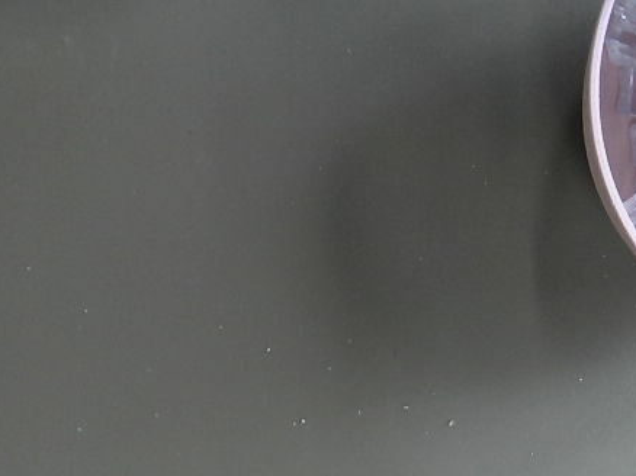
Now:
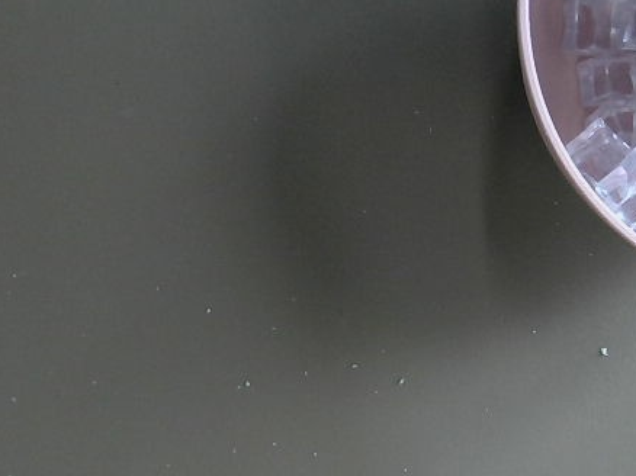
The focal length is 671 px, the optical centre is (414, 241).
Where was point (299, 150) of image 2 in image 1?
[361, 198]
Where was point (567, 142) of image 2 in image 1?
[622, 203]
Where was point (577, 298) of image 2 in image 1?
[622, 348]
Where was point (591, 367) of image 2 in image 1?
[635, 415]
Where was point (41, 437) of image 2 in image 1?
[104, 466]
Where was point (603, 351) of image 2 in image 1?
out of view
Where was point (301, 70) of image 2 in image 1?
[365, 123]
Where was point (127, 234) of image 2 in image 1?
[194, 274]
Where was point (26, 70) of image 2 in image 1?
[106, 116]
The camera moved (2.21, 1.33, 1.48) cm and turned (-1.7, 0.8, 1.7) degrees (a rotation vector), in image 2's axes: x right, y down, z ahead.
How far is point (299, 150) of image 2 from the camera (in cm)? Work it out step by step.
Same point in image 1: (361, 198)
Lens distortion: small
With the camera's turn undone = (361, 198) rotated by (1.7, -0.8, -1.7) degrees = (350, 180)
Parallax in x = 350 - 299 = 51 px
Pixels from centre = 350 - 414 = -64 px
Depth = (focal length * move right - pixels from centre * move ahead) / parallax = (671 * 2.21 - (-64) * 1.48) / 51 = (1482.91 - (-94.72)) / 51 = 1577.63 / 51 = 30.9 cm
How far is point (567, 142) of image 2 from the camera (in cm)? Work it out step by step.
Same point in image 1: (622, 203)
Lens distortion: small
With the camera's turn undone = (622, 203) rotated by (1.7, -0.8, -1.7) degrees = (611, 177)
Parallax in x = 611 - 567 = 44 px
Pixels from centre = 611 - 414 = 197 px
Depth = (focal length * move right - pixels from centre * move ahead) / parallax = (671 * 2.21 - 197 * 1.48) / 44 = (1482.91 - 291.56) / 44 = 1191.35 / 44 = 27.1 cm
